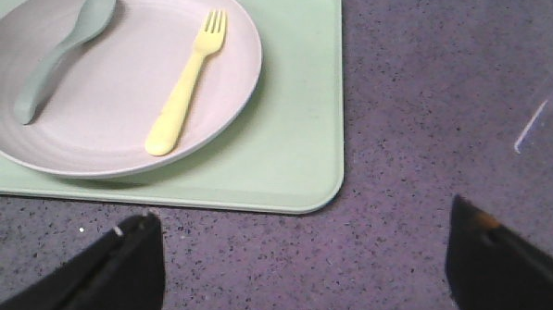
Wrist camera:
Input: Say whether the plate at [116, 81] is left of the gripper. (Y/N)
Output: Y
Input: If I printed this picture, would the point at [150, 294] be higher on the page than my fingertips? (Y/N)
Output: N
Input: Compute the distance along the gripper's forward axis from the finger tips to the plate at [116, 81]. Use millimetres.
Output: 265
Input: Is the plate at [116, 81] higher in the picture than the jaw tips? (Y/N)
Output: Y
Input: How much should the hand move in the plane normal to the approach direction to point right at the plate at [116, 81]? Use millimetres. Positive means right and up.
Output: [-151, -32]
